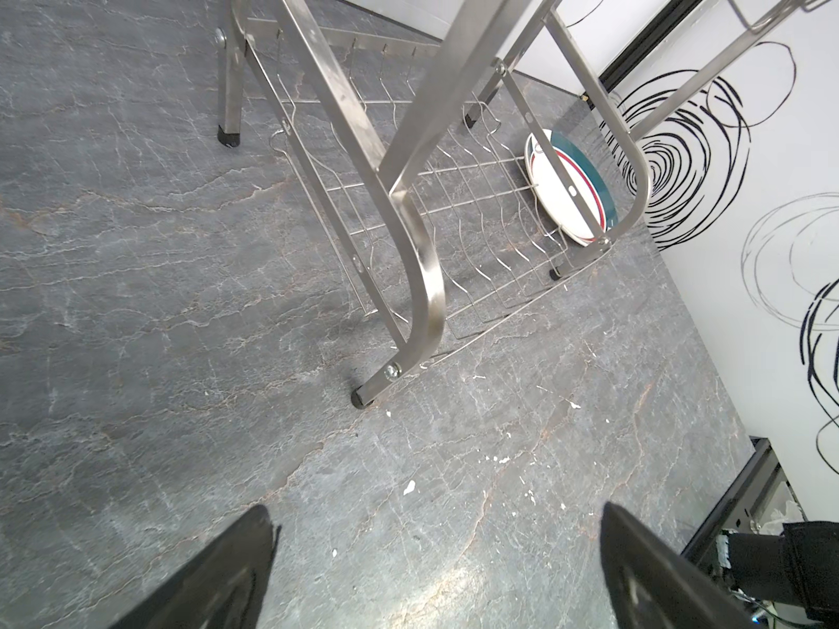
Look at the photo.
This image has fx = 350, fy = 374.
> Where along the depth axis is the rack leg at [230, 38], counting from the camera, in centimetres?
The rack leg at [230, 38] is at a depth of 22.5cm.
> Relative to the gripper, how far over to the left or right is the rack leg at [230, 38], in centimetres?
The horizontal offset in the image from the tool tip to the rack leg at [230, 38] is 13.0cm to the left.
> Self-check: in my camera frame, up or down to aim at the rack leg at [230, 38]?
To be aimed dead at the rack leg at [230, 38], I should move in my camera view up.
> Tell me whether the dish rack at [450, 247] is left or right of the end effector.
With respect to the fingers, the dish rack at [450, 247] is located on the right.
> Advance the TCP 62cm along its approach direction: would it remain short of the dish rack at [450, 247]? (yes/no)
No
